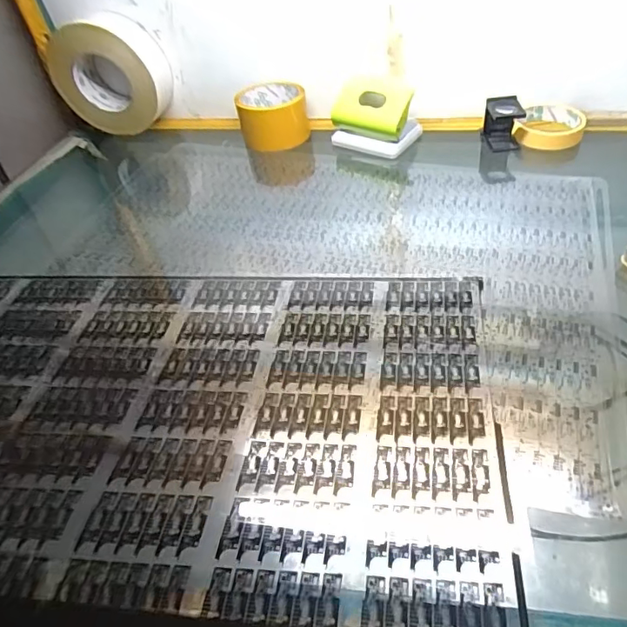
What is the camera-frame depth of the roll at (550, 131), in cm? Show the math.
Opposite edges: (513, 127), (586, 127)
Real size parallel to the image plane ~ 9.3 cm
Apparent size = 586 - 513 = 73 px
Focal length ~ 500 px
Distance from the camera = focal length * real size / apparent size = 500 * 9.3 / 73 = 63.7 cm
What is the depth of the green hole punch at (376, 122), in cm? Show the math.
Opposite edges: (332, 124), (421, 125)
Real size parallel to the image plane ~ 11.3 cm
Apparent size = sqrt((421 - 332)**2 + (125 - 124)**2) = 89 px
Distance from the camera = focal length * real size / apparent size = 500 * 11.3 / 89 = 63.5 cm
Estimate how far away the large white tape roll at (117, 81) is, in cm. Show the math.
Opposite edges: (47, 71), (172, 71)
Real size parallel to the image plane ~ 16.7 cm
Apparent size = 172 - 47 = 125 px
Distance from the camera = focal length * real size / apparent size = 500 * 16.7 / 125 = 66.8 cm
